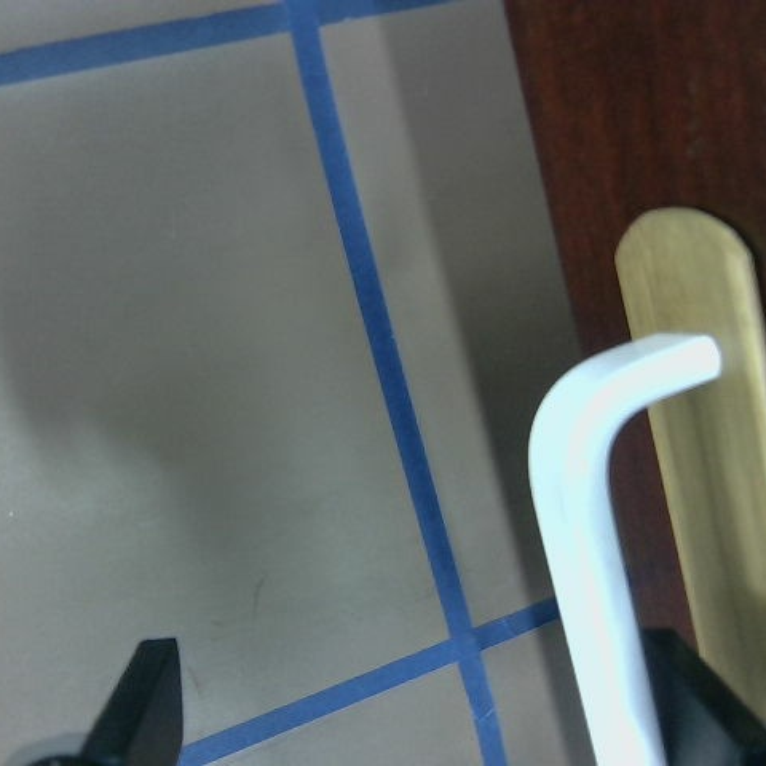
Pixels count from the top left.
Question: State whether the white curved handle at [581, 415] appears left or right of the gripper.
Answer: Right

